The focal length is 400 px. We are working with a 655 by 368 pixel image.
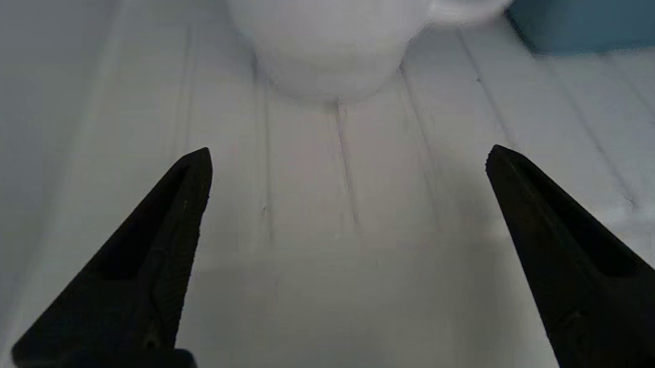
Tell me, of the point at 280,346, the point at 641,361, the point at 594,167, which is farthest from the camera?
the point at 594,167

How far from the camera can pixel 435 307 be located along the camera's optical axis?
0.126 metres

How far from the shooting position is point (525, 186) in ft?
0.339

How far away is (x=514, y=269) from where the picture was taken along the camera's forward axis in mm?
132

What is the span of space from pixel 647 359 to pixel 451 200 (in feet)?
0.280

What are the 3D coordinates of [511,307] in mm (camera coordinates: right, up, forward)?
(57, -38, 126)

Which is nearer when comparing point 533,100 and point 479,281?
point 479,281

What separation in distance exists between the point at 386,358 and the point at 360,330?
0.036 feet

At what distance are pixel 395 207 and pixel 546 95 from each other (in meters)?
0.084

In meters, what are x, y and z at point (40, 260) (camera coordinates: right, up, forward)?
(-0.095, -0.025, 0.130)

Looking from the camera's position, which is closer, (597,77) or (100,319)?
(100,319)

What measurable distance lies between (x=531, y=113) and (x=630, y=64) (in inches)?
2.13

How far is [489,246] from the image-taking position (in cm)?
13.6

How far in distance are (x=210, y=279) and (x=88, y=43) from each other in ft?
0.425

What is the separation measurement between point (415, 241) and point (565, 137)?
0.076 m

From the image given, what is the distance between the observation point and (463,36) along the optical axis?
0.193 m

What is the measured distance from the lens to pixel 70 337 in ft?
0.207

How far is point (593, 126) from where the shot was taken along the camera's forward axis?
0.160m

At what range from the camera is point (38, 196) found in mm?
138

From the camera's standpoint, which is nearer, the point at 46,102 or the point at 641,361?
the point at 641,361

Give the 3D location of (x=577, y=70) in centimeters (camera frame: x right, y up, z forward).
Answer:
(10.9, 5.0, 17.6)

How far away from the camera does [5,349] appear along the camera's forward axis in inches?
4.82

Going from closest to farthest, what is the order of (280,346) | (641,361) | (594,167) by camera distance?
(641,361) → (280,346) → (594,167)
